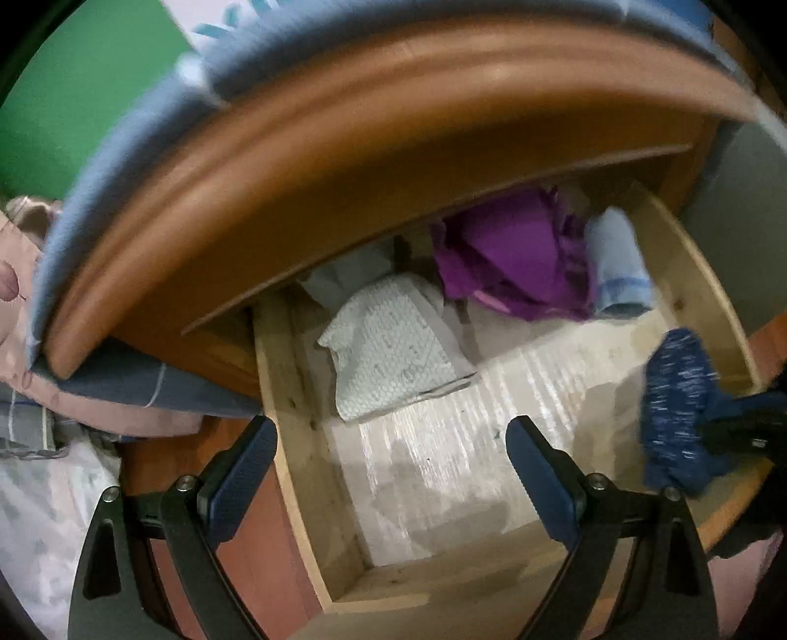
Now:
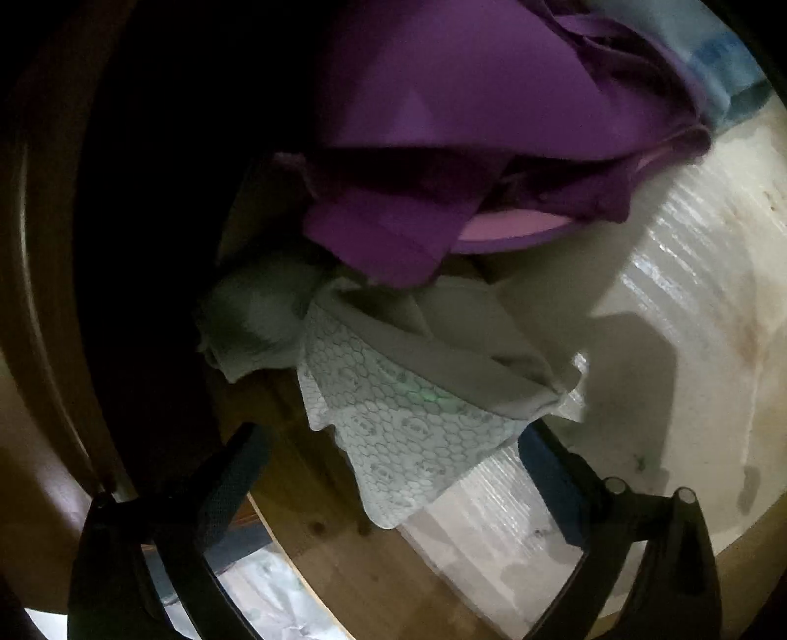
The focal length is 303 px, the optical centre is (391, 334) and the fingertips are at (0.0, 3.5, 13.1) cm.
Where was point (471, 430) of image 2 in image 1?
[438, 363]
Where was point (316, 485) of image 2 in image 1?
[298, 379]
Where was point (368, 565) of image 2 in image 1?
[309, 446]
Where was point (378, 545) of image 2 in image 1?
[317, 439]
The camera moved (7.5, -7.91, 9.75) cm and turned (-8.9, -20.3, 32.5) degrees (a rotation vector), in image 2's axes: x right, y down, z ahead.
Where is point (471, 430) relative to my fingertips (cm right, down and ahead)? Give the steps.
In image 1: (438, 363)
Lens distortion: small
Without the rotation = (438, 363) rotated by (8.9, 20.3, -32.5) degrees = (550, 252)
Parallax in y = 252 - 430 = -178 px
Pixels from centre = 252 - 334 = -82 px
Depth = (focal length * move down - pixels from centre * move ahead) / parallax = (303 * (-7.91) - (-82) * 9.75) / (-178) = (-2396.73 - (-799.5)) / (-178) = -1597.23 / (-178) = 9.0 cm
Right of the camera ~ 2.5 cm
Down from the camera ~ 3.0 cm
Offset = (right, down, depth) - fingertips = (2.5, 3.0, 9.0) - (0.0, 3.5, 13.1) = (2.5, -0.5, -4.1) cm
Between the fingers? maybe
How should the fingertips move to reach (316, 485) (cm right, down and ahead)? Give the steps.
In image 1: (298, 379)
Lens distortion: too large to triangulate
Depth ~ 16.4 cm
Right of the camera ~ -4.6 cm
Down from the camera ~ 9.2 cm
Offset = (right, down, depth) - fingertips = (-4.6, 9.2, 16.4) - (0.0, 3.5, 13.1) = (-4.6, 5.7, 3.3) cm
Between the fingers? no
